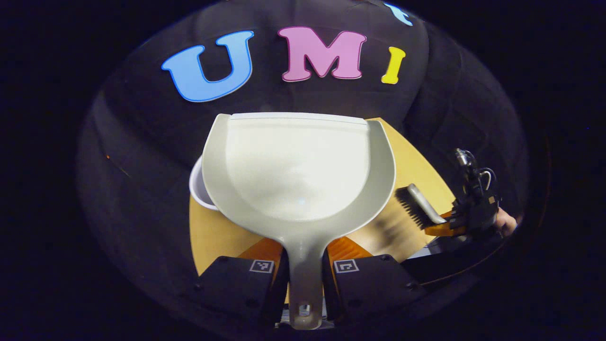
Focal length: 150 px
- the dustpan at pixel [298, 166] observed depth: 6 inches
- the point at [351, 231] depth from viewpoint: 4 inches
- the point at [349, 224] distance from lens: 5 inches
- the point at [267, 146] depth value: 6 inches
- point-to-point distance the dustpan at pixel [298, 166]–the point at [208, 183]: 4 inches
